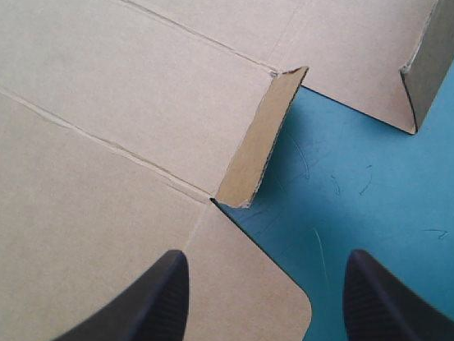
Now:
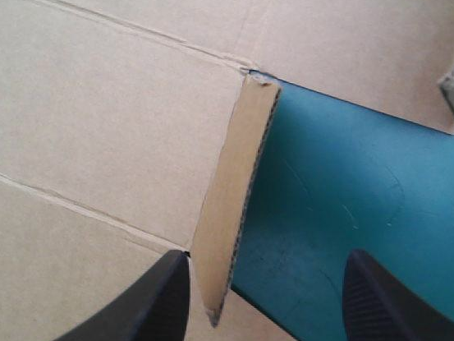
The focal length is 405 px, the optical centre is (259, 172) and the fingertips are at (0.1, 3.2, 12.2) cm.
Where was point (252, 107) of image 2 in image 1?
[280, 90]
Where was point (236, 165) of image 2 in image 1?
[263, 131]
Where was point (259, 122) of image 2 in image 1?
[286, 98]
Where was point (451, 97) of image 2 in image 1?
[409, 83]
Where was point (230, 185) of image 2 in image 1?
[257, 143]
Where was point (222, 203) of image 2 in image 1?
[250, 155]
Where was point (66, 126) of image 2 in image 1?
[135, 98]
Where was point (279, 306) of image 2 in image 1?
[275, 247]
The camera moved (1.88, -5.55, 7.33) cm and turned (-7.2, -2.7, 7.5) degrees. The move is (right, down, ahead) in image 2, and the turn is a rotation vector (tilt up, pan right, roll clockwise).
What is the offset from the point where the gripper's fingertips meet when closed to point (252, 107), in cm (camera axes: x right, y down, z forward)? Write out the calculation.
Match in image 1: (280, 90)
Lens distortion: small
Corrected for the turn = (280, 90) rotated by (7.2, 2.7, -7.5) degrees = (286, 32)
Disparity in y = 32 - 107 = -75 px
Pixels from centre = 32 - 172 = -140 px
Depth = (focal length · move down - pixels from centre · move ahead) / disparity = (405 · (-5.55) - (-140) · 7.33) / (-75) = (-2247.75 - (-1026.2)) / (-75) = -1221.55 / (-75) = 16.3 cm
Right of the camera = (x - centre x) · depth / focal length = (252 - 259) · 16.3 / 405 = -0.3 cm
Down from the camera = (y - centre y) · depth / focal length = (107 - 172) · 16.3 / 405 = -2.6 cm
Offset = (right, down, depth) - fingertips = (-0.3, -2.6, 16.3) - (0.1, 3.2, 12.2) = (-0.4, -5.8, 4.1) cm
Would the fingertips close on that exact spot? no
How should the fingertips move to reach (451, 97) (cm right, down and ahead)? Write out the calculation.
Match in image 1: (409, 83)
Lens distortion: small
Corrected for the turn = (409, 83) rotated by (7.2, 2.7, -7.5) degrees = (420, 4)
Disparity in y = 4 - 97 = -93 px
Pixels from centre = 4 - 172 = -168 px
Depth = (focal length · move down - pixels from centre · move ahead) / disparity = (405 · (-5.55) - (-168) · 7.33) / (-93) = (-2247.75 - (-1231.44)) / (-93) = -1016.31 / (-93) = 10.9 cm
Right of the camera = (x - centre x) · depth / focal length = (451 - 259) · 10.9 / 405 = 5.2 cm
Down from the camera = (y - centre y) · depth / focal length = (97 - 172) · 10.9 / 405 = -2.0 cm
Offset = (right, down, depth) - fingertips = (5.2, -2.0, 10.9) - (0.1, 3.2, 12.2) = (5.1, -5.2, -1.3) cm
Would the fingertips close on that exact spot? no
